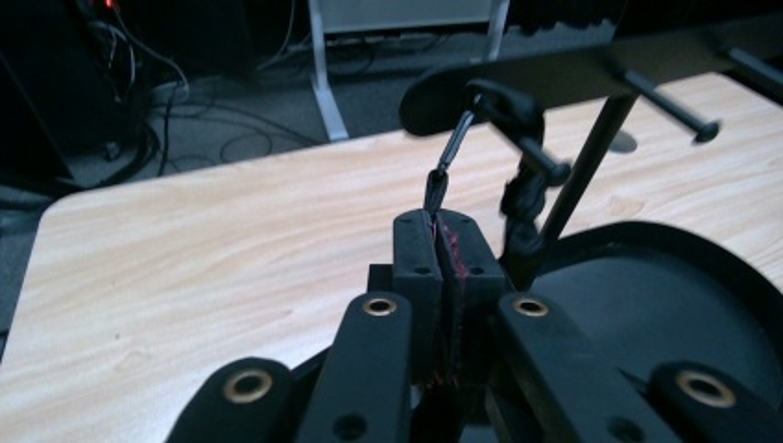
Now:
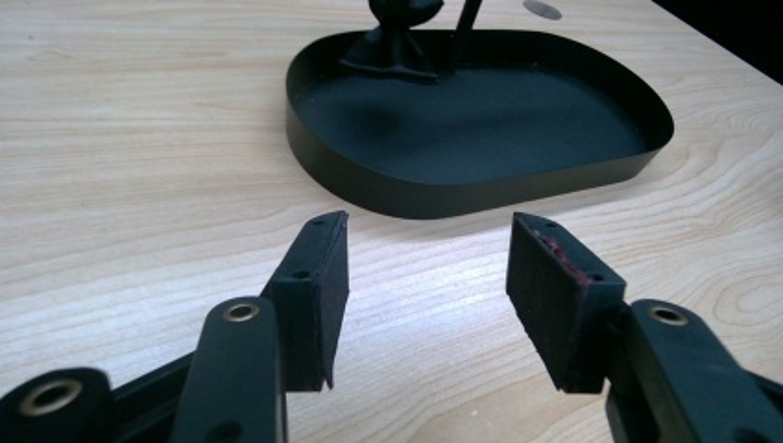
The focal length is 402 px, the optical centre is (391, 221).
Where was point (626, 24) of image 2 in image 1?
[716, 136]
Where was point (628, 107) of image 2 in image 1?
[745, 299]
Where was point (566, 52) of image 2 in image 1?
[656, 234]
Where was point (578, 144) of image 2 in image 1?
hidden
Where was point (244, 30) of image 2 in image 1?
[308, 267]
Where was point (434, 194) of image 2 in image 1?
out of view
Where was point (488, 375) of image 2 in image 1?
out of view
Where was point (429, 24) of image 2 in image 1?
[493, 204]
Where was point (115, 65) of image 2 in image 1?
[192, 357]
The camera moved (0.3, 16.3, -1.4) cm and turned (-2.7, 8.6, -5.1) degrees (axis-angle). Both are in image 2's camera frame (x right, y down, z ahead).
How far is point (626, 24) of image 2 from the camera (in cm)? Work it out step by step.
In image 1: (716, 136)
Lens distortion: small
Without the rotation = (716, 136) rotated by (2.7, -8.6, 5.1) degrees = (635, 150)
Parallax in y = 150 − 24 = 126 px
Pixels from centre = 150 − 221 = -71 px
Depth = (focal length × move down − pixels from centre × move ahead) / parallax = (402 × 16.3 − (-71) × (-1.4)) / 126 = (6552.6 − 99.4) / 126 = 6453.2 / 126 = 51.2 cm
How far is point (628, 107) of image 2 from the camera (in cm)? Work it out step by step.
In image 1: (745, 299)
Lens distortion: small
Without the rotation = (745, 299) rotated by (2.7, -8.6, 5.1) degrees = (641, 297)
Parallax in y = 297 − 107 = 190 px
Pixels from centre = 297 − 221 = 76 px
Depth = (focal length × move down − pixels from centre × move ahead) / parallax = (402 × 16.3 − 76 × (-1.4)) / 190 = (6552.6 − (-106.4)) / 190 = 6659 / 190 = 35.0 cm
